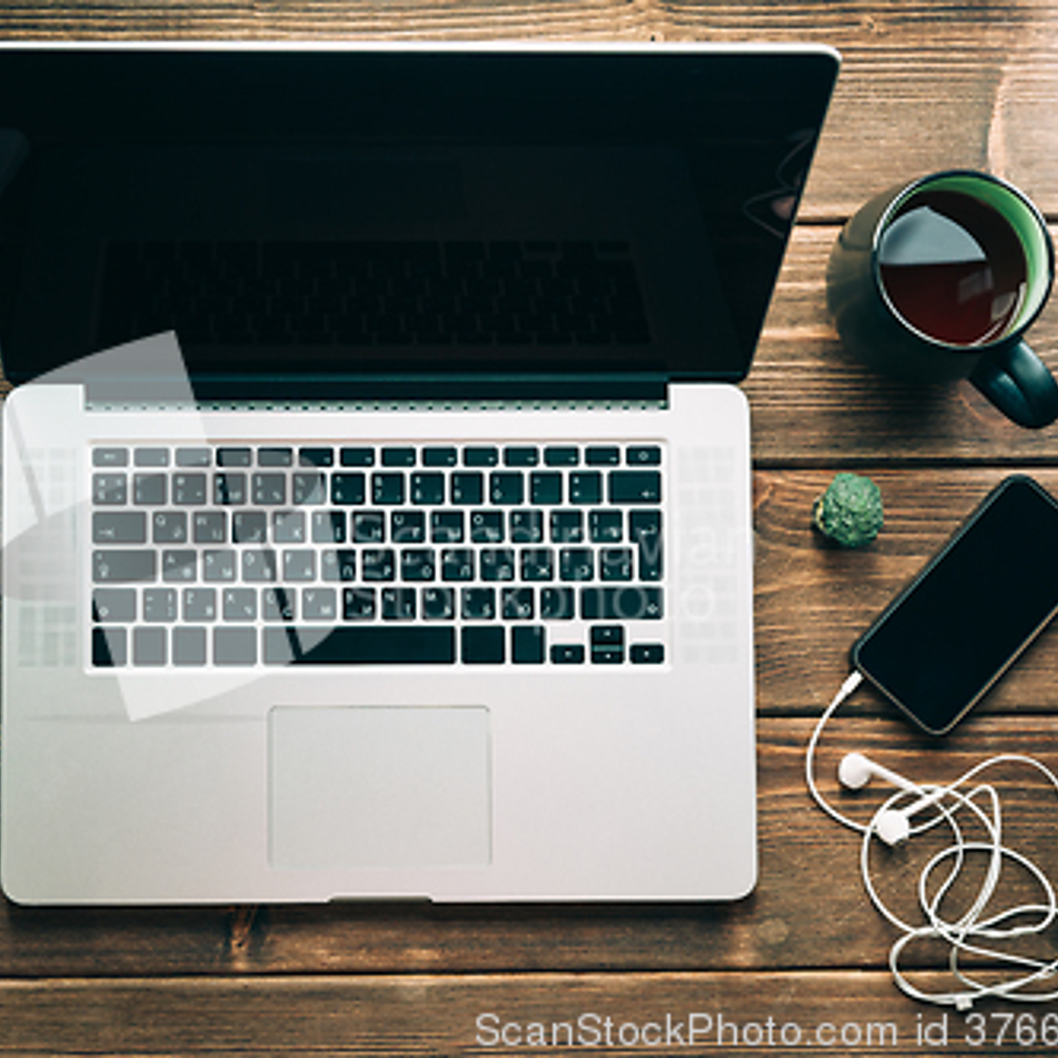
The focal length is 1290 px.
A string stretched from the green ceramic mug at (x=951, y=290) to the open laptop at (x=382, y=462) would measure 0.277m.
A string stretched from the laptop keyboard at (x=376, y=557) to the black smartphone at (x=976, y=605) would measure 0.287m.
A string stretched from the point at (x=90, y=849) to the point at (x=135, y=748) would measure 0.051m.
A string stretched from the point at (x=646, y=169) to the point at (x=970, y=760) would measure 0.329m.
